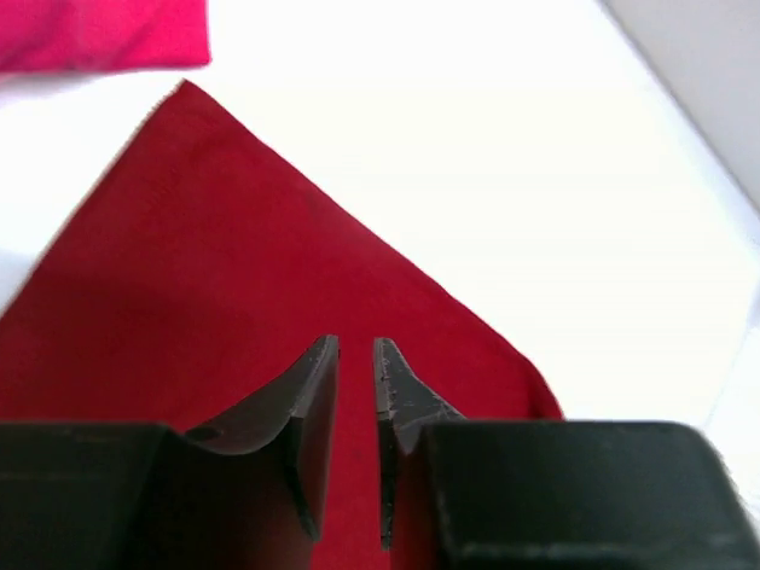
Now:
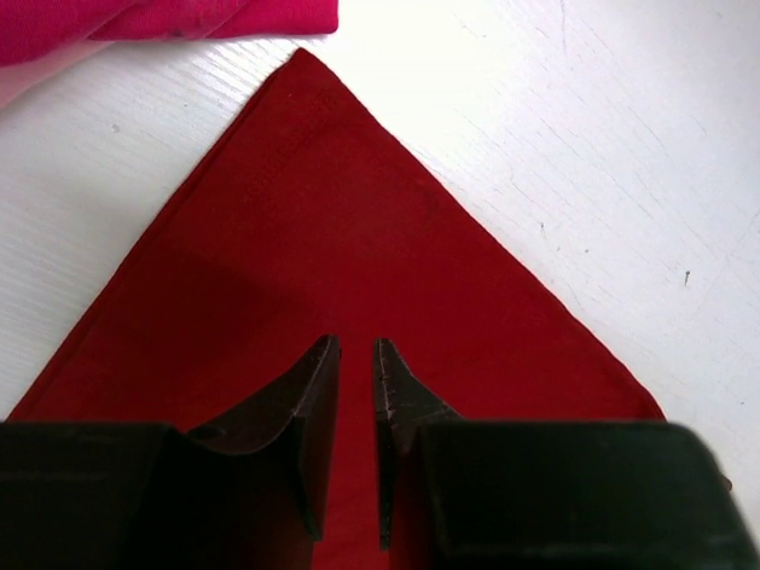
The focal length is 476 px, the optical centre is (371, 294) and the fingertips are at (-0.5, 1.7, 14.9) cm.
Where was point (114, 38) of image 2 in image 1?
[14, 71]
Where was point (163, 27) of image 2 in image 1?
[57, 60]
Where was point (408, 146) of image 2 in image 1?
[283, 155]
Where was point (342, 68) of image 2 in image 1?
[218, 94]
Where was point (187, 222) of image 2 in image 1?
[94, 232]
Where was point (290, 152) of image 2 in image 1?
[182, 166]
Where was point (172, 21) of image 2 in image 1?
[65, 55]
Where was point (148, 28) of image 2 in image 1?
[43, 61]
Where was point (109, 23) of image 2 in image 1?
[9, 58]
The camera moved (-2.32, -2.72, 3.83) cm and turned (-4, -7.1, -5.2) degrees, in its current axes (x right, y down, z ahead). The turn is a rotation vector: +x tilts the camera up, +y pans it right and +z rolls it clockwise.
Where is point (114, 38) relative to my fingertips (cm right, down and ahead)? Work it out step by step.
Same point in image 1: (14, 71)
Lens distortion: small
Corrected for the turn = (14, 71) rotated by (4, 7.1, 5.2) degrees = (109, 21)
Shift in y = 21 - 38 = -17 px
Pixels from centre = 21 - 294 = -273 px
Depth = (focal length * move down - pixels from centre * move ahead) / shift = (476 * (-2.72) - (-273) * 3.83) / (-17) = (-1294.72 - (-1045.59)) / (-17) = -249.13 / (-17) = 14.7 cm
Right of the camera: about -8.0 cm
Down from the camera: about -8.0 cm
Offset = (right, down, depth) - fingertips = (-8.0, -8.0, 14.7) - (-0.5, 1.7, 14.9) = (-7.5, -9.7, -0.2) cm
Between the fingers? no
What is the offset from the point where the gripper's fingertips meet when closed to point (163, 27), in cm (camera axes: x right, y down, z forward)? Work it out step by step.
Same point in image 1: (57, 60)
Lens distortion: small, but the shift is too small to rely on once the turn is undone
Depth: about 14.4 cm
Right of the camera: about -6.4 cm
Down from the camera: about -8.2 cm
Offset = (right, down, depth) - fingertips = (-6.4, -8.2, 14.4) - (-0.5, 1.7, 14.9) = (-5.9, -9.9, -0.5) cm
Between the fingers? no
